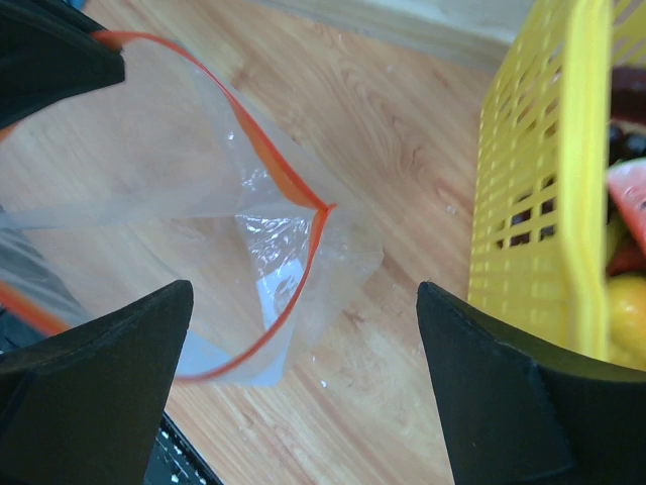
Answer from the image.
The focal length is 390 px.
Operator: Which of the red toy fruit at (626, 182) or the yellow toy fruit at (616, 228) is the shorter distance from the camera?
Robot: the red toy fruit
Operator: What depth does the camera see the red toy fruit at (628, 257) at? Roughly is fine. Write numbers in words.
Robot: thirty-five centimetres
